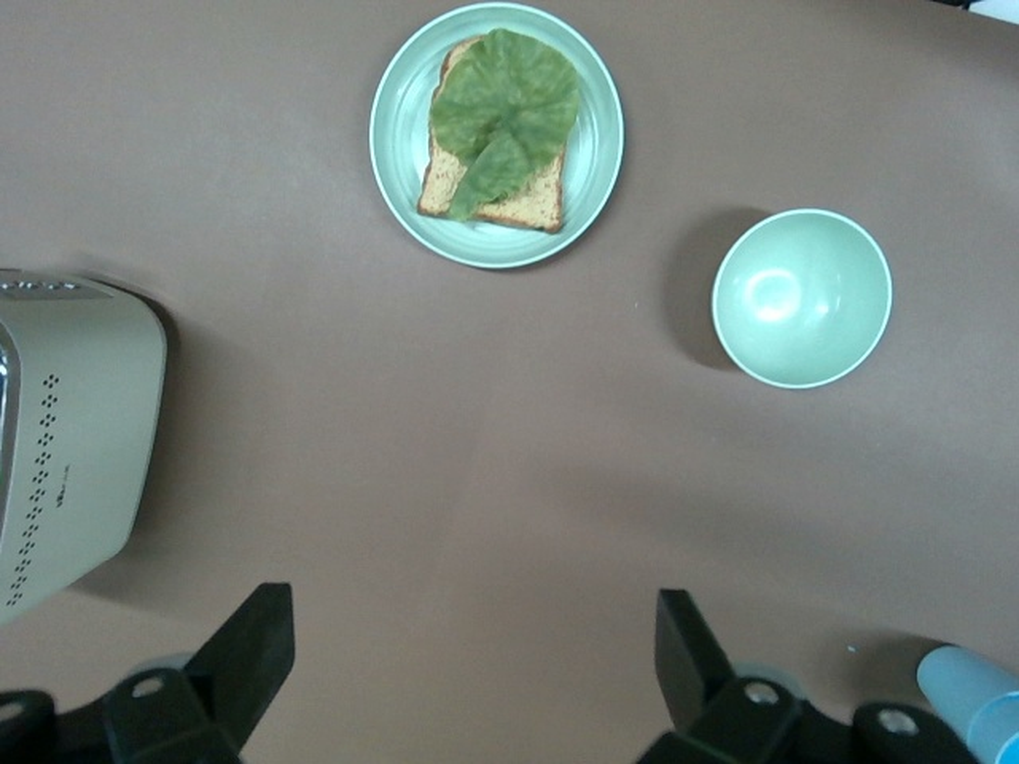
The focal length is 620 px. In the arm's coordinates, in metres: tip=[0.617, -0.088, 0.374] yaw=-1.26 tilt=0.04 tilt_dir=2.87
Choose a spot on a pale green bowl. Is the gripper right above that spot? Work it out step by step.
Pale green bowl: pixel (801, 301)
Spot straight below the gripper: (511, 408)
Gap right in the picture: about 0.241 m
Gap up in the picture: about 0.086 m
Picture right, in the arm's axes = (cos(yaw), sin(yaw)) = (cos(-1.26), sin(-1.26)) = (0.306, -0.952)
Picture up, in the arm's axes = (-sin(yaw), cos(yaw)) = (0.952, 0.306)
Move = gap right * picture right + gap up * picture up = 0.241 * (0.306, -0.952) + 0.086 * (0.952, 0.306) = (0.156, -0.203) m
New position = tip + move = (0.617, -0.088) + (0.156, -0.203) = (0.773, -0.291) m
Distance to move = sqrt(0.156^2 + (-0.203)^2) = 0.256 m
Lined up (within 0.02 m)? 0.256 >= 0.02, so no
